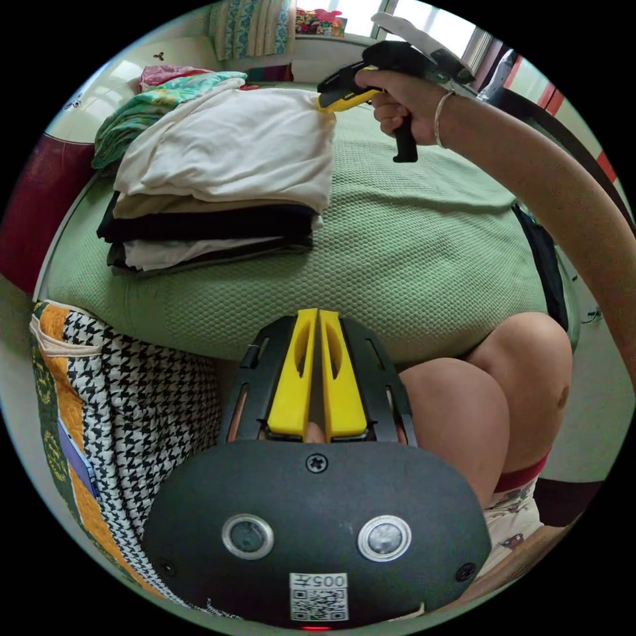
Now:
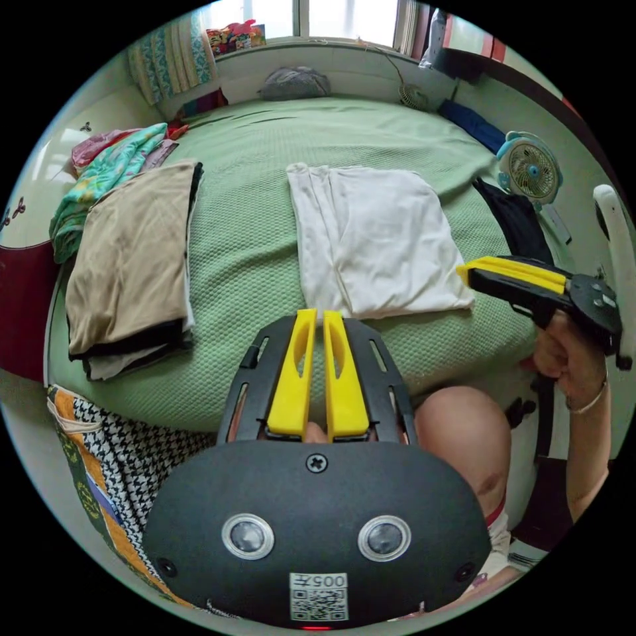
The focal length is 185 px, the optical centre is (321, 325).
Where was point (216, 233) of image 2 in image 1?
[338, 166]
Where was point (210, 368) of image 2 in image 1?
[332, 273]
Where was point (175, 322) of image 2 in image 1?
[311, 211]
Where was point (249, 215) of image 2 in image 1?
[367, 165]
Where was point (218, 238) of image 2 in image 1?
[341, 170]
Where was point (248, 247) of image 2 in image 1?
[372, 187]
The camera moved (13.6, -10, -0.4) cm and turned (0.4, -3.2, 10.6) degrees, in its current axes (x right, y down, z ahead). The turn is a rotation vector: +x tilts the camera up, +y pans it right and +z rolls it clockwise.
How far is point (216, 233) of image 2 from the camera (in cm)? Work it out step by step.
Same point in image 1: (338, 166)
Lens distortion: too large to triangulate
Depth by eye ≈ 21.2 cm
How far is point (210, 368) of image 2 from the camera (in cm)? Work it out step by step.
Same point in image 1: (332, 273)
Lens distortion: too large to triangulate
Depth by eye ≈ 18.4 cm
